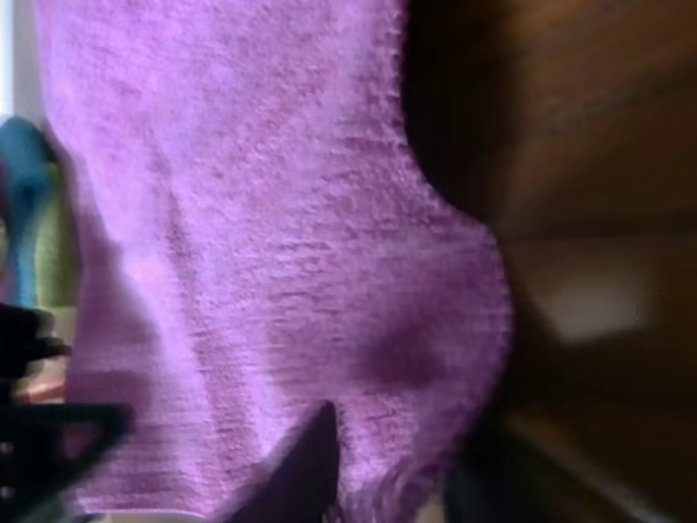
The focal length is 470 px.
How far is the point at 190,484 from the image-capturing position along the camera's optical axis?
0.19 metres

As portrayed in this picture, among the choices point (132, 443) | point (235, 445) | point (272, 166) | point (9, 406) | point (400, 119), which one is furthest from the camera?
point (9, 406)

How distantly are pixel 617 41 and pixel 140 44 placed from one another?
16.0 centimetres

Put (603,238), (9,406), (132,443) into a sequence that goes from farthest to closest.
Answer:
(9,406) → (132,443) → (603,238)

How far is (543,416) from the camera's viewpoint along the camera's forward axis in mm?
75

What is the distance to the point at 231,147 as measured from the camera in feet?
0.45

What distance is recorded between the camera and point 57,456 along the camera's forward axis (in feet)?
0.79

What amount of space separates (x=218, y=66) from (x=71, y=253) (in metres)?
0.34

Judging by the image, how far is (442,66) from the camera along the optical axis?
7.8 cm

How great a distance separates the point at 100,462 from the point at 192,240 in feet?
0.45

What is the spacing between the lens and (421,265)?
90mm

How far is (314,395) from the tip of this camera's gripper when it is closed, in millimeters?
34

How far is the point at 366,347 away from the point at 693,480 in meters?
0.06

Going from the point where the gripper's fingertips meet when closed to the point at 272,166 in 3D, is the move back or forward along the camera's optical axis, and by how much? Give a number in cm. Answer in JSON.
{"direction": "forward", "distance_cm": 2.8}

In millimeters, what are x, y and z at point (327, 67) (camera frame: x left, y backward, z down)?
(4, -98, -40)

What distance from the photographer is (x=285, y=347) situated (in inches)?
5.25

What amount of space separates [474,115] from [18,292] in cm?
47.2

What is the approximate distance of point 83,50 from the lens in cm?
20.5

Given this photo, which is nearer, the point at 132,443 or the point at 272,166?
the point at 272,166

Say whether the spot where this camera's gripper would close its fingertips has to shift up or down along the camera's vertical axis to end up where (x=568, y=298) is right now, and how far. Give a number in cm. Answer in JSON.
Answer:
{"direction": "up", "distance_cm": 2.9}

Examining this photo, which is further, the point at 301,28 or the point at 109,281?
the point at 109,281

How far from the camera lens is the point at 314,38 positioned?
0.10 metres

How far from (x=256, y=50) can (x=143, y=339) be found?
0.15 meters

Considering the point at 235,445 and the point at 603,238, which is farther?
the point at 235,445

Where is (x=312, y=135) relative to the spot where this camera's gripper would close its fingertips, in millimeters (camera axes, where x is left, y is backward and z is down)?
(15, -12, -63)

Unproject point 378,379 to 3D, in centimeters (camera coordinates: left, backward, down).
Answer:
(-0.7, -10.4, 2.6)

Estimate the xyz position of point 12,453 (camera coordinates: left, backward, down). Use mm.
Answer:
(160, -236, 92)
